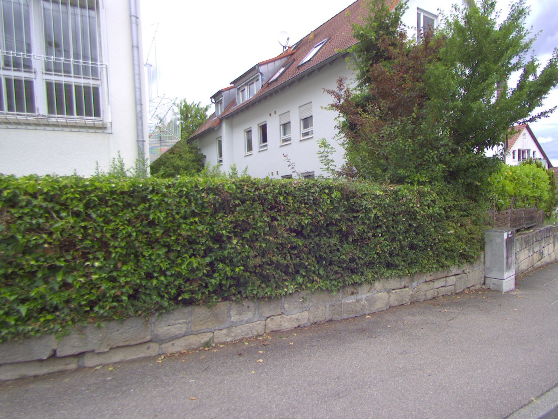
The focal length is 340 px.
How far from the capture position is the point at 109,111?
5627 mm

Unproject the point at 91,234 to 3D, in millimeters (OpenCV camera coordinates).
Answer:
(-1544, 202, 2874)

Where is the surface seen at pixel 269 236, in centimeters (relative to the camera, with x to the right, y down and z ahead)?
(-10, 28, 370)

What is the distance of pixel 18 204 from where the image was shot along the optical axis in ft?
8.79

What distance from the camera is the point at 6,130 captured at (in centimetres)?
503

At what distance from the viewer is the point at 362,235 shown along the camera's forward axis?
4471 millimetres

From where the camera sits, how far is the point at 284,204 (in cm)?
372

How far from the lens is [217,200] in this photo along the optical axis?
3.37m

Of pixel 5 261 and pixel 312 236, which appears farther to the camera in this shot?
pixel 312 236

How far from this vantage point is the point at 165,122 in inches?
298

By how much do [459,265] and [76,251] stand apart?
557cm

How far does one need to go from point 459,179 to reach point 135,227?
513 centimetres

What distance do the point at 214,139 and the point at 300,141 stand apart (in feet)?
28.4

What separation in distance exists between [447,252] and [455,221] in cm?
53

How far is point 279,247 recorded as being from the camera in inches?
153

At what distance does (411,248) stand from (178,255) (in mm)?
3457

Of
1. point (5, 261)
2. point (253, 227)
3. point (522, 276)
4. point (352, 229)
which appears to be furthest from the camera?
point (522, 276)

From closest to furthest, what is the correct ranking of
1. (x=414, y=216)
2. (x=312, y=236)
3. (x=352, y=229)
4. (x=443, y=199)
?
1. (x=312, y=236)
2. (x=352, y=229)
3. (x=414, y=216)
4. (x=443, y=199)

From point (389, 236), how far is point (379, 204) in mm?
471

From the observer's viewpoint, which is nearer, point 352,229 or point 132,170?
point 352,229

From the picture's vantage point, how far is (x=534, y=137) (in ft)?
128

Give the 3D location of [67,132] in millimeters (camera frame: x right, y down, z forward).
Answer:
(-3244, -1140, 5367)

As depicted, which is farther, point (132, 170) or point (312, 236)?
point (132, 170)
